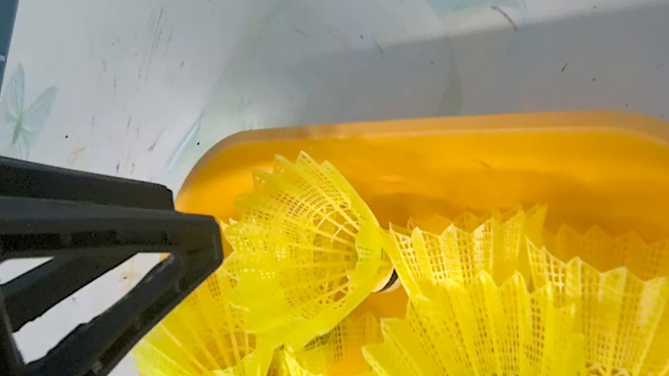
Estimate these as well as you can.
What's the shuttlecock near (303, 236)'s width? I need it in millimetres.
About 62 mm
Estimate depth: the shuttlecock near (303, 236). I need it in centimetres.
About 22.4 cm
